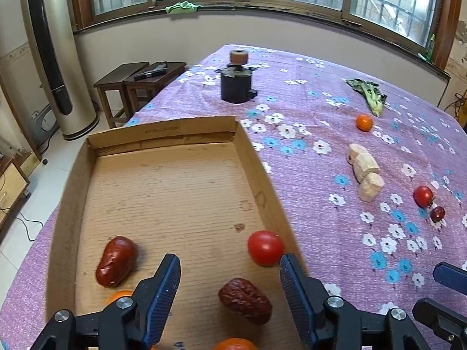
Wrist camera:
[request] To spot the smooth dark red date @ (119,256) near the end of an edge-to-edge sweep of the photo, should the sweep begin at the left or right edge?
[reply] right
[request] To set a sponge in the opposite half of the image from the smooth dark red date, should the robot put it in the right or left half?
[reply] right
